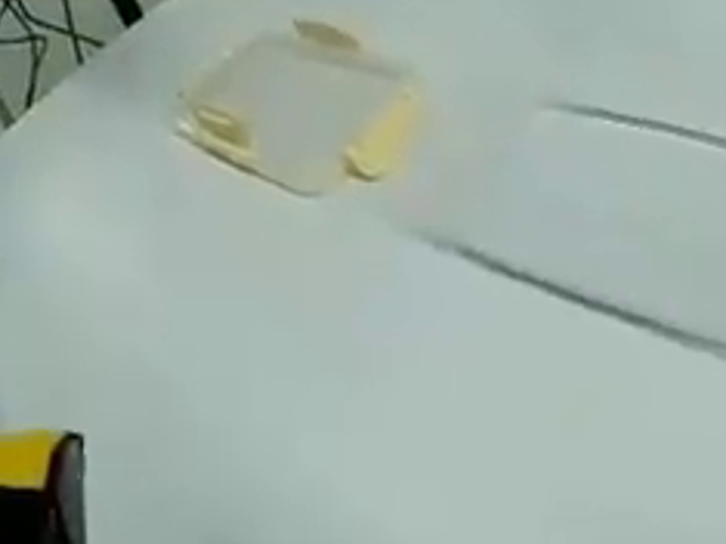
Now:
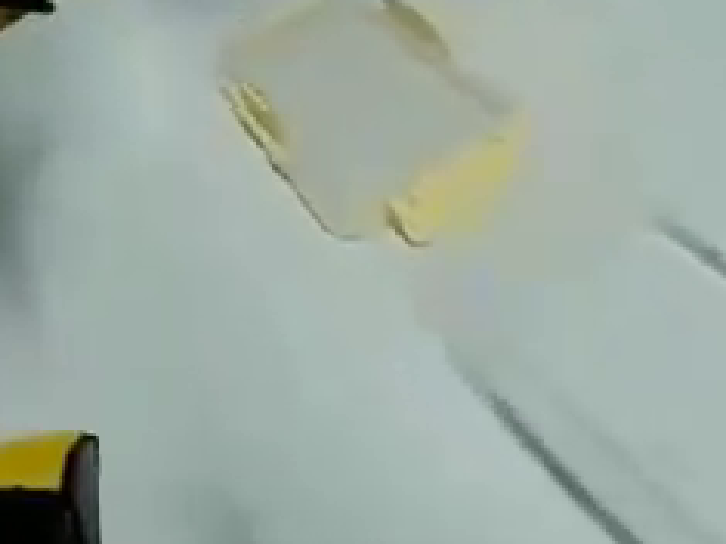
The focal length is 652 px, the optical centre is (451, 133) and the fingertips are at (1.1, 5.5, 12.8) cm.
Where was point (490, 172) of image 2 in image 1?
[412, 116]
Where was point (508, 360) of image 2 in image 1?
[470, 227]
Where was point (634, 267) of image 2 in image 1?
[548, 138]
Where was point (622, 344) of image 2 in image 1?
[557, 188]
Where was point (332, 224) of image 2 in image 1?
[299, 188]
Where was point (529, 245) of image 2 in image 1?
[460, 150]
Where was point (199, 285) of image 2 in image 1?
[206, 262]
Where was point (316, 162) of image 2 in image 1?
[276, 150]
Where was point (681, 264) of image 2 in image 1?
[585, 125]
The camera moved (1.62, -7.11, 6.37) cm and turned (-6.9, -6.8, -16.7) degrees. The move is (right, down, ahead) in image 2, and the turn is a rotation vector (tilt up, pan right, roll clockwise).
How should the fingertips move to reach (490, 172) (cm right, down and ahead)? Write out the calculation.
Match in image 1: (412, 116)
Lens distortion: small
Without the rotation = (412, 116) rotated by (6.9, 6.8, 16.7) degrees = (507, 38)
Disparity in y = 38 - 172 = -134 px
Pixels from centre = 38 - 133 = -95 px
Depth = (focal length * move down - pixels from centre * move ahead) / disparity = (652 * (-7.11) - (-95) * 6.37) / (-134) = (-4635.72 - (-605.15)) / (-134) = -4030.57 / (-134) = 30.1 cm
Right of the camera = (x - centre x) * depth / focal length = (490 - 451) * 30.1 / 652 = 1.8 cm
Down from the camera = (y - centre y) * depth / focal length = (172 - 133) * 30.1 / 652 = 1.8 cm
From the fingertips = (right, down, depth) - fingertips = (1.8, 1.8, 30.1) - (1.1, 5.5, 12.8) = (0.7, -3.7, 17.3) cm
Between the fingers? no
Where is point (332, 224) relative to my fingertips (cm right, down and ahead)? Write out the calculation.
Match in image 1: (299, 188)
Lens distortion: small
Without the rotation = (299, 188) rotated by (6.9, 6.8, 16.7) degrees = (380, 76)
Disparity in y = 76 - 224 = -148 px
Pixels from centre = 76 - 133 = -57 px
Depth = (focal length * move down - pixels from centre * move ahead) / disparity = (652 * (-7.11) - (-57) * 6.37) / (-148) = (-4635.72 - (-363.09)) / (-148) = -4272.63 / (-148) = 28.9 cm
Right of the camera = (x - centre x) * depth / focal length = (332 - 451) * 28.9 / 652 = -5.3 cm
Down from the camera = (y - centre y) * depth / focal length = (224 - 133) * 28.9 / 652 = 4.0 cm
From the fingertips = (right, down, depth) - fingertips = (-5.3, 4.0, 28.9) - (1.1, 5.5, 12.8) = (-6.4, -1.5, 16.1) cm
Between the fingers? no
